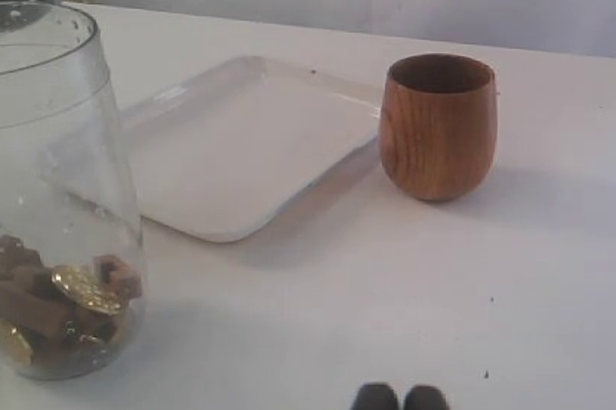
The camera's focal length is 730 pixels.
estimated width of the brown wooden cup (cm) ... 7.3
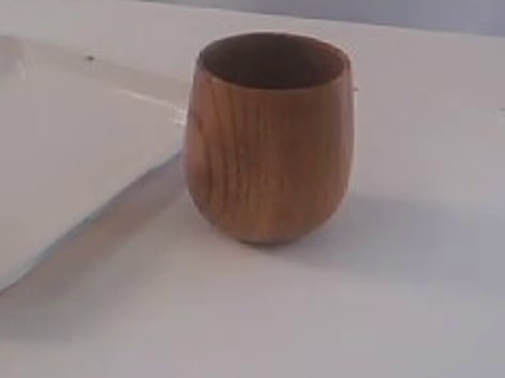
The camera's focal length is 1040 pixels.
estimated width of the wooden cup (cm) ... 7.3
